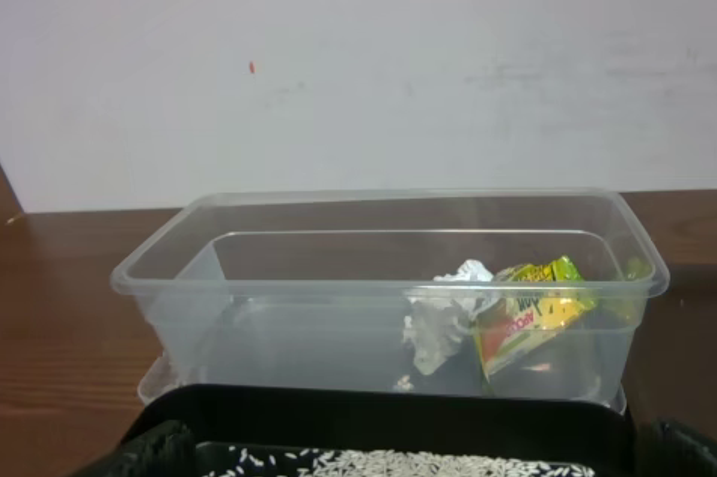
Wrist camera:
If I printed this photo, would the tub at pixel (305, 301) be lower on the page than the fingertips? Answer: No.
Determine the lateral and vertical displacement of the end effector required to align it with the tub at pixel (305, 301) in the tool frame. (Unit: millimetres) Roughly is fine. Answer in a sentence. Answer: It's 61 mm to the left and 64 mm down.
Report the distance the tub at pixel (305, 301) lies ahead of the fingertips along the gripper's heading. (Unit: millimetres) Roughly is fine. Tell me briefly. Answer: 169 mm in the pointing direction.
